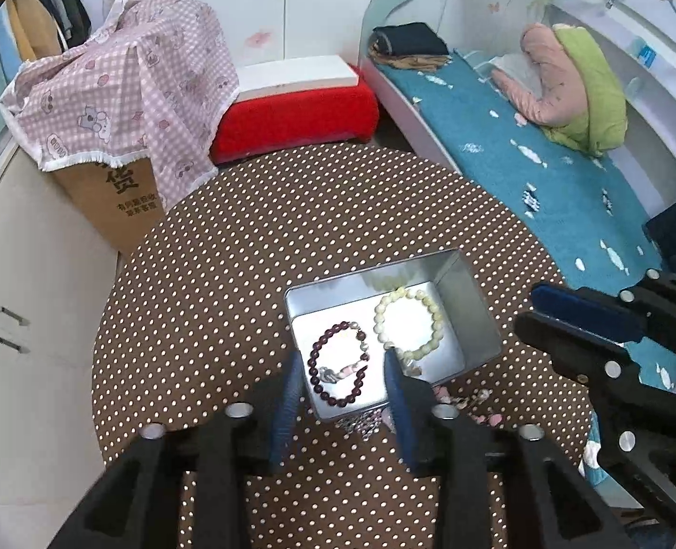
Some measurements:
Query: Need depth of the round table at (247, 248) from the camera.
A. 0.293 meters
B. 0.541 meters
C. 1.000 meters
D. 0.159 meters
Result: A.
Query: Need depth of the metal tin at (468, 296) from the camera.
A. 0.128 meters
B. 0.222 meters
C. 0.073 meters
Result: B.
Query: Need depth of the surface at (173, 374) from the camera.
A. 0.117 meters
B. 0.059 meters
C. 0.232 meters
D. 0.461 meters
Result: C.
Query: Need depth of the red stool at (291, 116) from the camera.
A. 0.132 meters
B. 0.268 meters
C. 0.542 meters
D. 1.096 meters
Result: D.
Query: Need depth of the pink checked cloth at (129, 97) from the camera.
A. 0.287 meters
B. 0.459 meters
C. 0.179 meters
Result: B.
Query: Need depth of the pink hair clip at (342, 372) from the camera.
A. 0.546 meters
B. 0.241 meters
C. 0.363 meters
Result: B.
